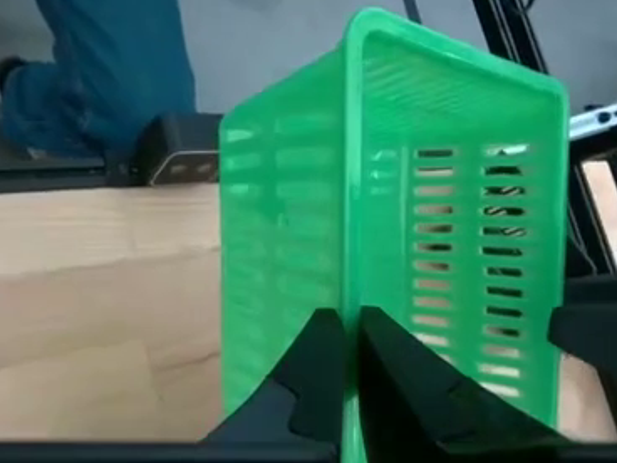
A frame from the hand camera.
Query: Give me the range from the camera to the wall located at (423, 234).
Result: About 196 mm.
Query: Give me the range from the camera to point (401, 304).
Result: About 200 mm.
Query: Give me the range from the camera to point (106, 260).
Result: About 303 mm.
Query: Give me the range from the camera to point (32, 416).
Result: About 258 mm.
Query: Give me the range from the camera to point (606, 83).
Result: About 2753 mm.
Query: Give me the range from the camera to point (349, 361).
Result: About 95 mm.
